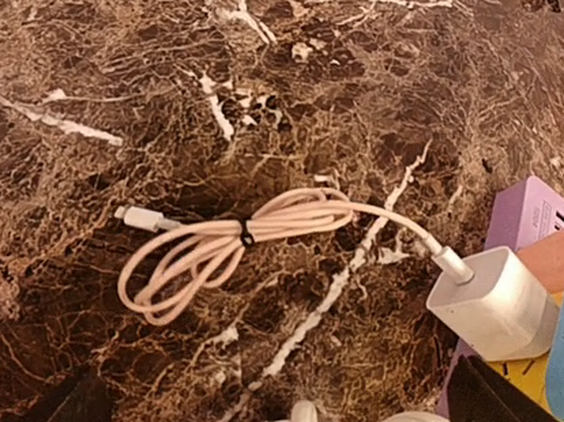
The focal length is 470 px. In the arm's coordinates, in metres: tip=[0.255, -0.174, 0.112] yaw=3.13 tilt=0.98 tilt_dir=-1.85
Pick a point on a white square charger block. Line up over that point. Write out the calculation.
White square charger block: pixel (493, 302)
Spot straight below the gripper: (193, 386)
Offset right in the image ≈ 0.096 m
Offset up in the image ≈ 0.025 m
Image right, in the arm's axes = (cos(yaw), sin(yaw)) = (cos(3.13), sin(3.13)) = (-1.000, 0.012)
Image up, in the arm's axes = (-sin(yaw), cos(yaw)) = (-0.012, -1.000)
Move = offset right × image right + offset up × image up = 0.096 × (-1.000, 0.012) + 0.025 × (-0.012, -1.000) = (-0.096, -0.024) m
Goal = tip + move = (0.255, -0.174) + (-0.096, -0.024) = (0.159, -0.198) m
Length of the move = √((-0.096)² + (-0.024)²) = 0.099 m
Lined up to begin with (within 0.02 m)? 0.099 ≥ 0.02, so no
